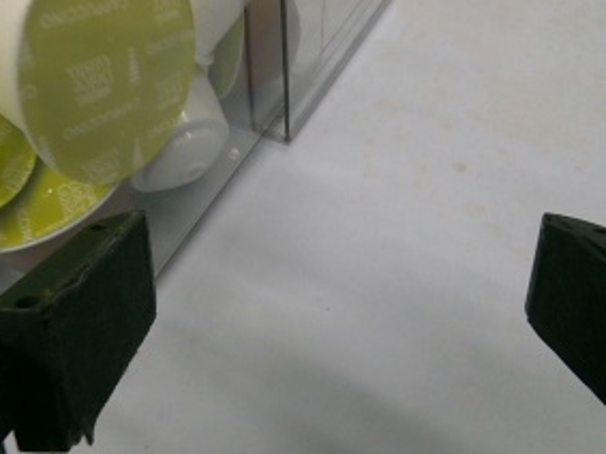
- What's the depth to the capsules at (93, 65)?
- Approx. 9.3 centimetres
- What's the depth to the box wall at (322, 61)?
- Approx. 21.7 centimetres
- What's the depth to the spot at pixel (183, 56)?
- Approx. 11.7 centimetres
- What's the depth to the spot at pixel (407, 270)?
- Approx. 15.8 centimetres
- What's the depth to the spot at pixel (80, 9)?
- Approx. 8.5 centimetres
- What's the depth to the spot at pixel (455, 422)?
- Approx. 13.0 centimetres
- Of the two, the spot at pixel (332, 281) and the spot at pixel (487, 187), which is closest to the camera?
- The spot at pixel (332, 281)
